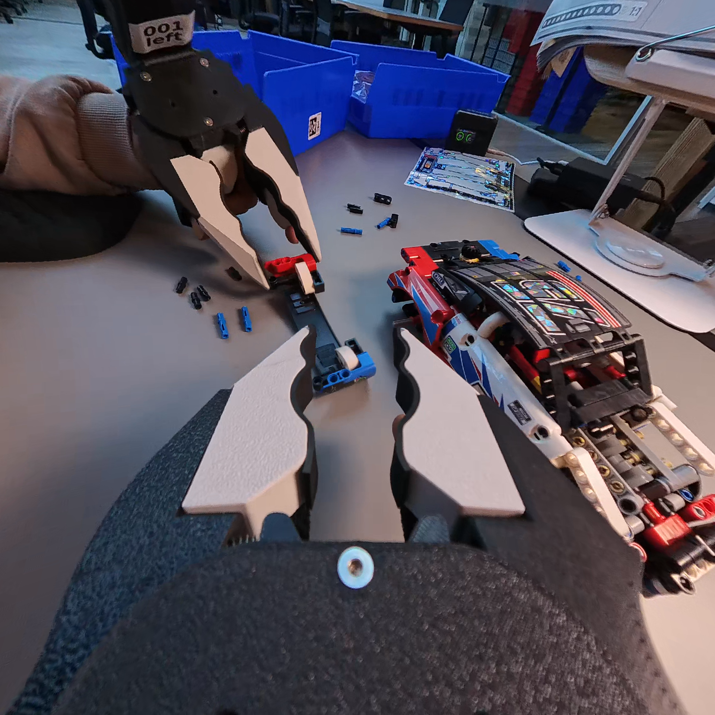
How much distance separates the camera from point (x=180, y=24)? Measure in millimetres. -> Roughly 183 millimetres.
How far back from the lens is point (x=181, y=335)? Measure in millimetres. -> Point (x=181, y=335) sits about 217 millimetres away.
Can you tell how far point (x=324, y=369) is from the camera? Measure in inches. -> 7.6 inches from the camera.
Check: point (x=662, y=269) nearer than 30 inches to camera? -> yes
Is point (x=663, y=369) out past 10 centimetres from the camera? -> yes
